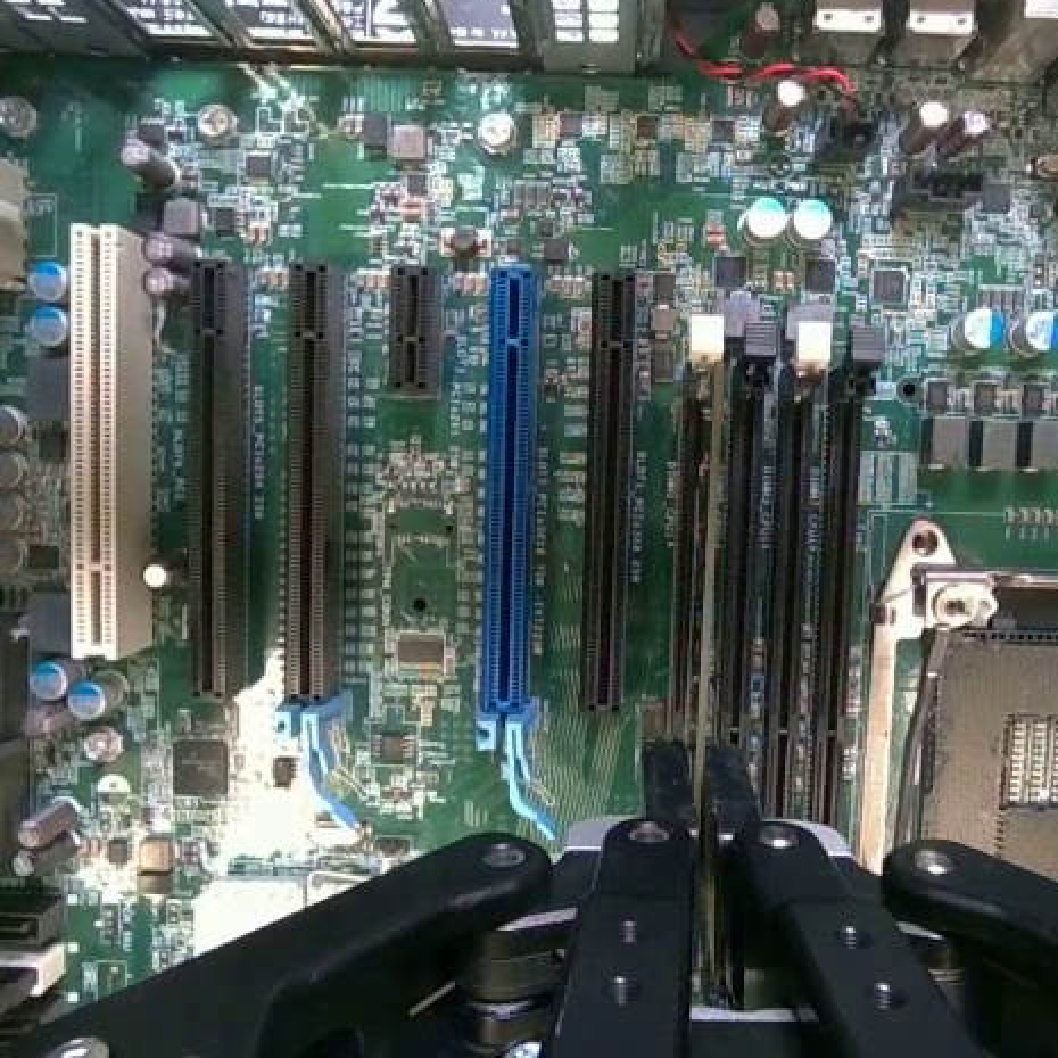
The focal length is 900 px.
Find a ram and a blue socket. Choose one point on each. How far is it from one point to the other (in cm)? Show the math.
Ram: at (704, 558), depth: about 18.6 cm
Blue socket: at (510, 488), depth: about 18.4 cm
Gap in the image plane: about 4.2 cm
Depth gap = 18.6 - 18.4 = 0.2 cm
Total distance = sqrt(gap in the image plane^2 + depth gap^2) = sqrt(4.2^2 + 0.2^2) = 4.2 cm
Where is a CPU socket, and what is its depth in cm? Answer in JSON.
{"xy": [1038, 740], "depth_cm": 19.2}
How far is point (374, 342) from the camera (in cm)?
18.7
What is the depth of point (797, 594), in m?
0.188
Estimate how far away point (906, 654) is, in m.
0.191
